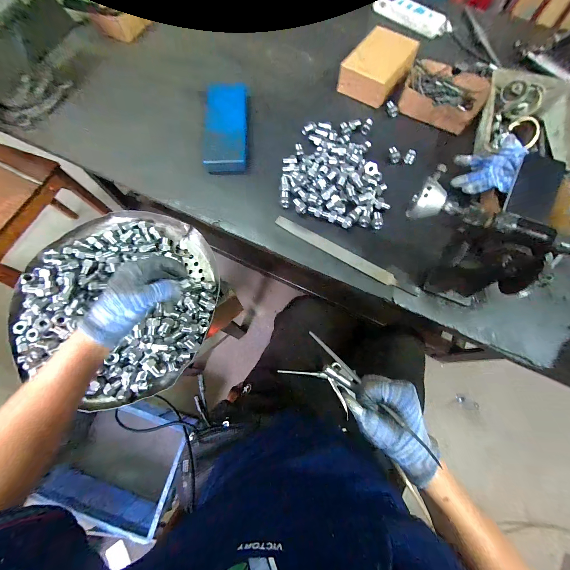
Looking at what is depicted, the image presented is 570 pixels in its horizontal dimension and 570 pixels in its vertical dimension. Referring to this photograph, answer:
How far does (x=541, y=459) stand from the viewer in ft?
2.802

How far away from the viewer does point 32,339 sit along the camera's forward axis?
431mm

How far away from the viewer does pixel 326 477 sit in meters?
0.290

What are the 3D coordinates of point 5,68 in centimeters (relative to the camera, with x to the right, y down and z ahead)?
(-61.6, -47.6, 54.0)

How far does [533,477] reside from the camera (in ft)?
2.809

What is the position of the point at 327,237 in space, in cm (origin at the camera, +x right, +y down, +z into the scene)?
(8.7, -9.8, 50.2)

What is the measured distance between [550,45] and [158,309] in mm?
1178

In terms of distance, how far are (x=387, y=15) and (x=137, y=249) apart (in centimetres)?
94.3

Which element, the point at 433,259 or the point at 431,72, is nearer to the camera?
the point at 433,259

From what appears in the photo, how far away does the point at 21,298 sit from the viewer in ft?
1.523

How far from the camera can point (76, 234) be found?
0.519m

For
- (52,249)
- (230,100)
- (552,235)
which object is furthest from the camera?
(230,100)

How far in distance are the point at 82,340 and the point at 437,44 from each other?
108.0 cm

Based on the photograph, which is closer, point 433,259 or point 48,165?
point 433,259

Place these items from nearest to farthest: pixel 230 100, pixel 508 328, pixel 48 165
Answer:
pixel 508 328
pixel 230 100
pixel 48 165

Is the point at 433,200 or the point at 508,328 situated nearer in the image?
the point at 433,200

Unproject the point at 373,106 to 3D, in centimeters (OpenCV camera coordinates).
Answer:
(21.4, -43.4, 59.6)

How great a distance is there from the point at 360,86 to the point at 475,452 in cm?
126.3

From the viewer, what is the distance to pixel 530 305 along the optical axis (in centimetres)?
43.2

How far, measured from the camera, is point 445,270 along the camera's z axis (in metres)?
0.443

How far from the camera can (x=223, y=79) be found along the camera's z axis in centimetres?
66.2

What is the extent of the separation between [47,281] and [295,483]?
54.4 cm

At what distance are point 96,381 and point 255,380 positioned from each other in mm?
288
